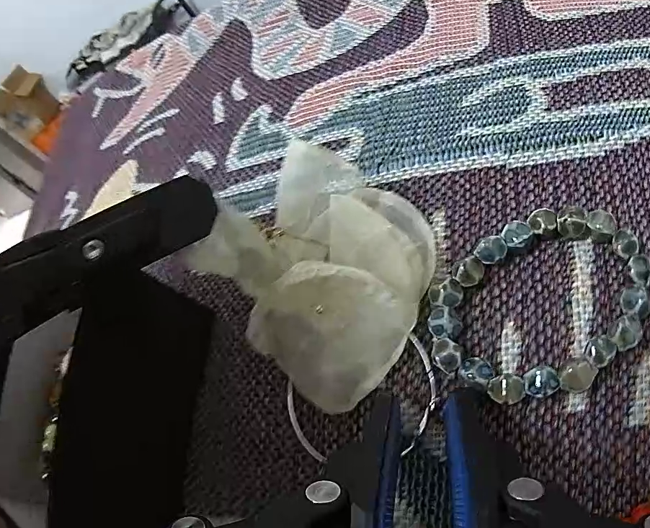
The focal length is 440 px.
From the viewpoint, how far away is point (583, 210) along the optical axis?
120 millimetres

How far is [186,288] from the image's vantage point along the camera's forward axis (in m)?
0.188

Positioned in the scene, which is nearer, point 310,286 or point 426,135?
point 310,286

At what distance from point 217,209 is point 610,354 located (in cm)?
11.2

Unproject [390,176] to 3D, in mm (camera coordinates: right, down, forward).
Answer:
(24, -32, 161)

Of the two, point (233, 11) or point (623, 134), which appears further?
point (233, 11)

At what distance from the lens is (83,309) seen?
11.4 cm

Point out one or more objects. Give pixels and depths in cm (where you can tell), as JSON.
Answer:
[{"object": "patterned cloth", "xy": [559, 144], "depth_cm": 13.4}, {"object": "blue-grey bead bracelet", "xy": [548, 302]}]

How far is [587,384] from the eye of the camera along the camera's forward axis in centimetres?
9.9

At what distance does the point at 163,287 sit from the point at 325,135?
9.4 cm

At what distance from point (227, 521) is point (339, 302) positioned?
0.086m

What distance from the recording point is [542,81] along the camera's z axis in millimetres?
150

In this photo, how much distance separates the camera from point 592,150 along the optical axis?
127mm

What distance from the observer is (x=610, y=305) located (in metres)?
0.105

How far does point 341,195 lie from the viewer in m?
0.148

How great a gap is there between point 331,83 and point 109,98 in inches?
9.34

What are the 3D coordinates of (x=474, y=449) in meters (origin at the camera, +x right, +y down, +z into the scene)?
(0.031, 0.040, 0.086)
